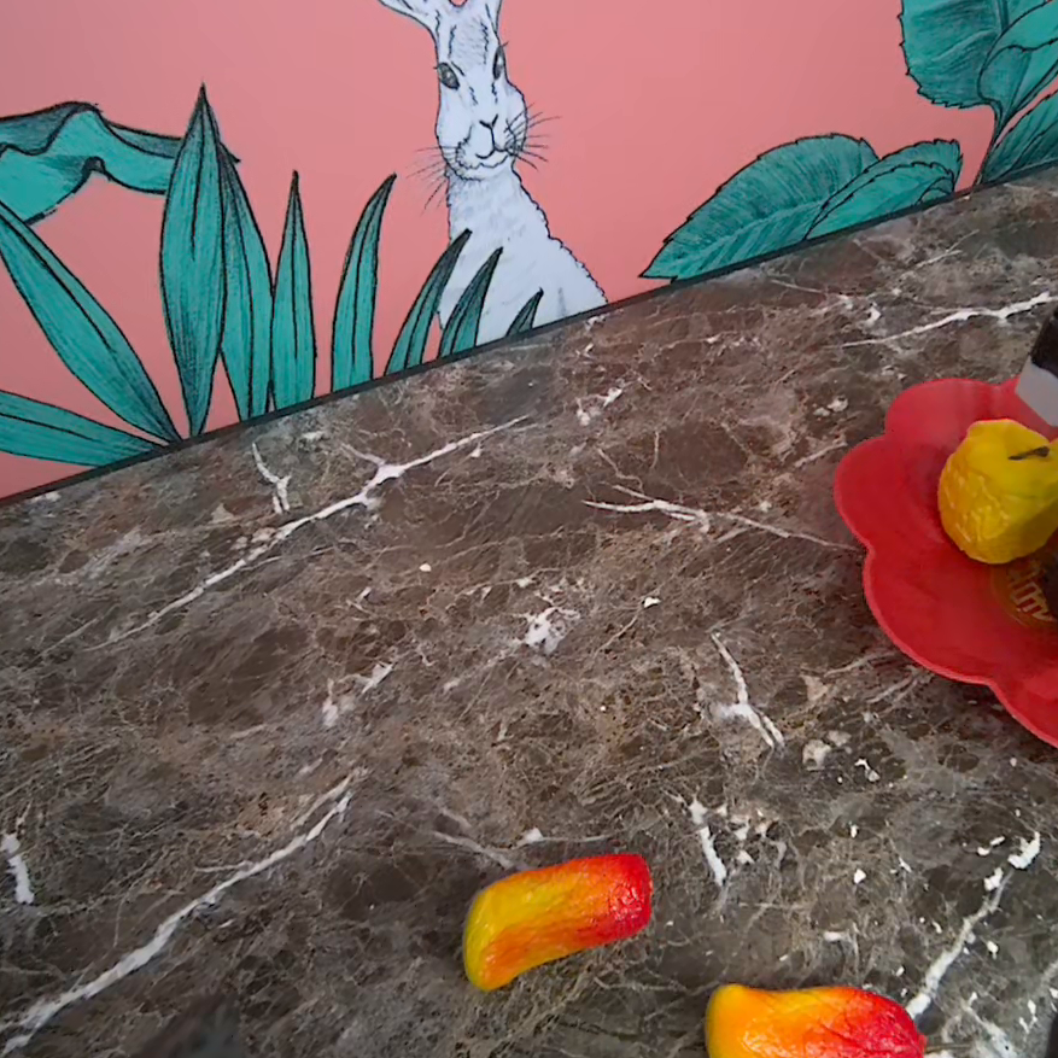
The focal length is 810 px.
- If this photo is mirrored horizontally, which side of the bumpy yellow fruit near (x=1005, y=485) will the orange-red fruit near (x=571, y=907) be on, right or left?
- Right
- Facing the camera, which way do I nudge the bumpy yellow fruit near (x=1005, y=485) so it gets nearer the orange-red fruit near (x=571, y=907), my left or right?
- Right
